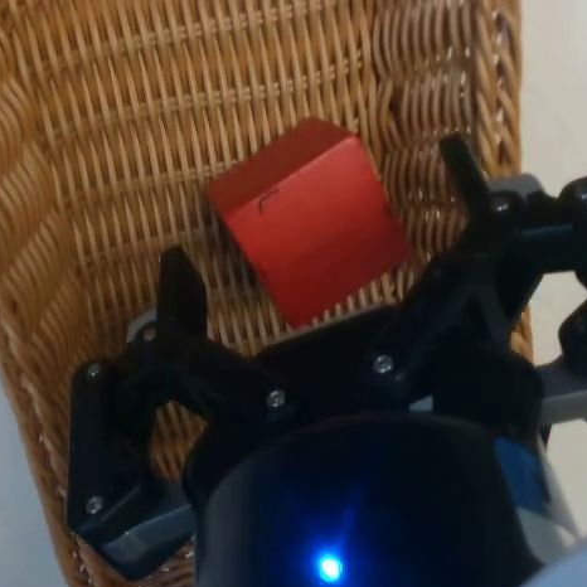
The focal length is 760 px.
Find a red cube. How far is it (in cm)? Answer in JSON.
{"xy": [314, 221], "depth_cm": 24.7}
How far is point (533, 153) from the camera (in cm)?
31.7
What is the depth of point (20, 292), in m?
0.258
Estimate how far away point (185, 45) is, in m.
0.275
